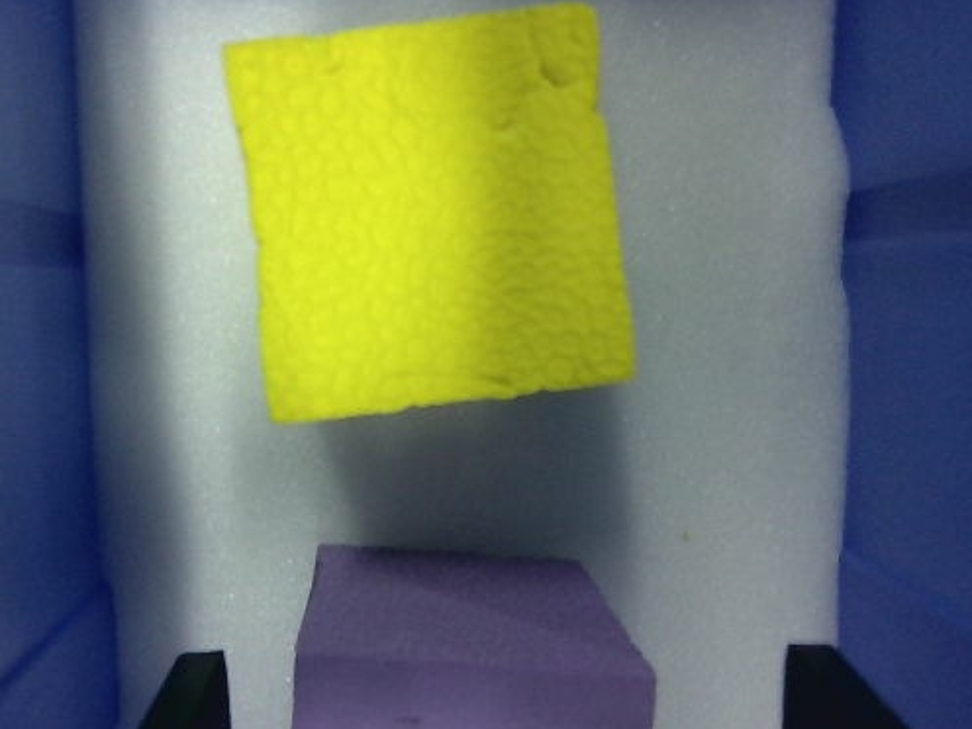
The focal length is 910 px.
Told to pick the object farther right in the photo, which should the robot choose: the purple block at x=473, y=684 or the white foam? The white foam
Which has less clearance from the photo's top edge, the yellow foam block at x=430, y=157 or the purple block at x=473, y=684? The yellow foam block
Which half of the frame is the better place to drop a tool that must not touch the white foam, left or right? Left
